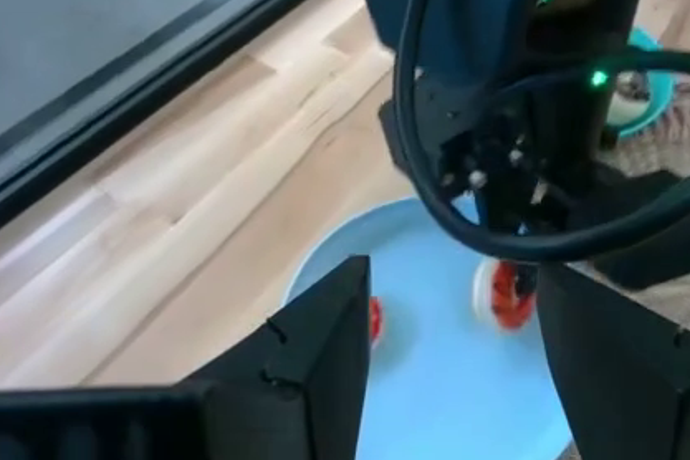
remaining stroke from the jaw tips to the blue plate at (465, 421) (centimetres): 14
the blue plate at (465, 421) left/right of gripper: right
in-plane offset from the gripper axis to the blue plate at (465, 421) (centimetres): right 2, down 17
